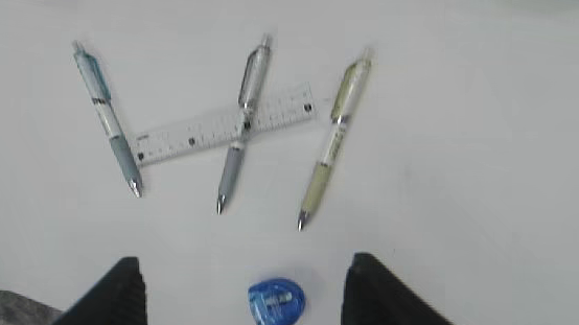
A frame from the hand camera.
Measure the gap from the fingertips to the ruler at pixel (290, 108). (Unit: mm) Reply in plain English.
The ruler at pixel (290, 108) is 286 millimeters away.
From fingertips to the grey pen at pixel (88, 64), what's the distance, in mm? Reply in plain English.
It measures 362 millimeters.
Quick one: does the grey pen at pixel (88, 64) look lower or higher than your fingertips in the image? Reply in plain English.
The grey pen at pixel (88, 64) is higher in the image.
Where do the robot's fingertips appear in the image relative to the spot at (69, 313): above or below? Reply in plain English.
The robot's fingertips appear above the spot at (69, 313) in the image.
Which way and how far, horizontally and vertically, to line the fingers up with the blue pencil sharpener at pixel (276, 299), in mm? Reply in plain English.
Move the gripper 29 millimeters right and 177 millimeters down.
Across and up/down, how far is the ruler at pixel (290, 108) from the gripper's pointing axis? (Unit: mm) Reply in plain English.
To line the gripper up with the ruler at pixel (290, 108) in its own frame, it should move 43 millimeters right and 53 millimeters down.
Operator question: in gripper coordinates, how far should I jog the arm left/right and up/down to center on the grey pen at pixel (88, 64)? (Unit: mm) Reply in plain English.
The in-plane displacement from the gripper axis to the grey pen at pixel (88, 64) amounts to 124 millimeters left and 33 millimeters down.
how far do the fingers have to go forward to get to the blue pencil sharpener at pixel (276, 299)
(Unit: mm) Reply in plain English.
Something like 203 millimeters.
